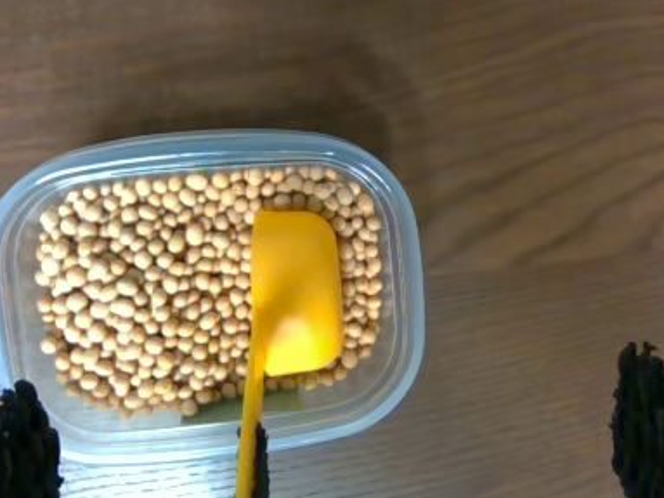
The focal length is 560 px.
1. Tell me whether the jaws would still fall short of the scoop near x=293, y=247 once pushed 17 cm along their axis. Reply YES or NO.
NO
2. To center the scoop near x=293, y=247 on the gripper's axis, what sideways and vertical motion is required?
left: 0.8 cm, then down: 2.7 cm
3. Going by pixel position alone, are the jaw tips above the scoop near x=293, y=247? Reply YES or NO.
NO
